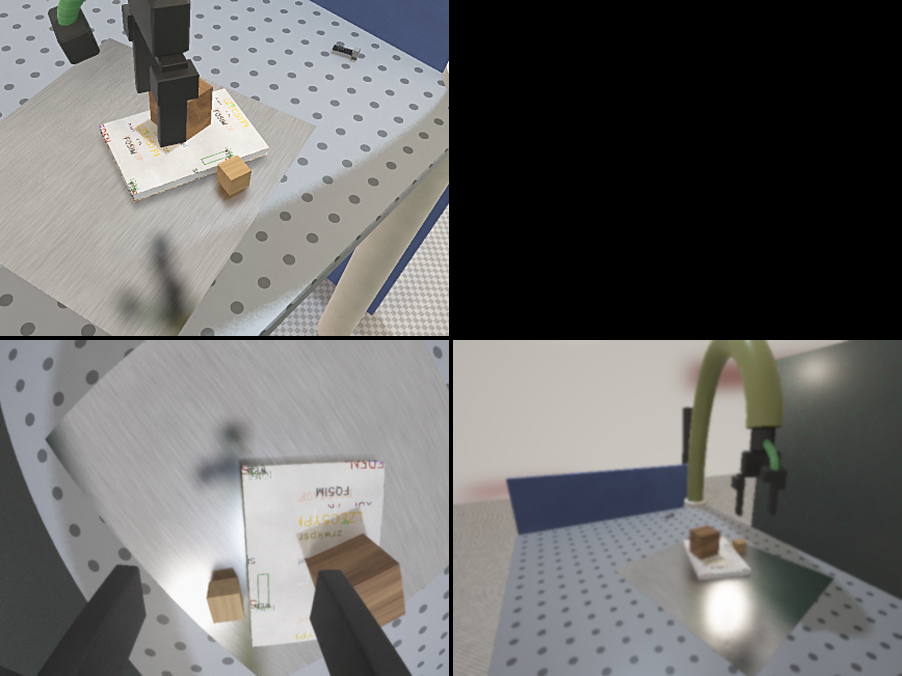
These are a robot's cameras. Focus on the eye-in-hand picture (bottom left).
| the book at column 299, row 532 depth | 21.4 centimeters. |
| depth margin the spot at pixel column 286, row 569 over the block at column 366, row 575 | 6.0 centimeters. |
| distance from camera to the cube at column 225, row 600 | 21.5 centimeters. |
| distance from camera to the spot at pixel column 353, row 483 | 20.2 centimeters. |
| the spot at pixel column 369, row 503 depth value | 20.6 centimeters. |
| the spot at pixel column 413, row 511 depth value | 21.9 centimeters. |
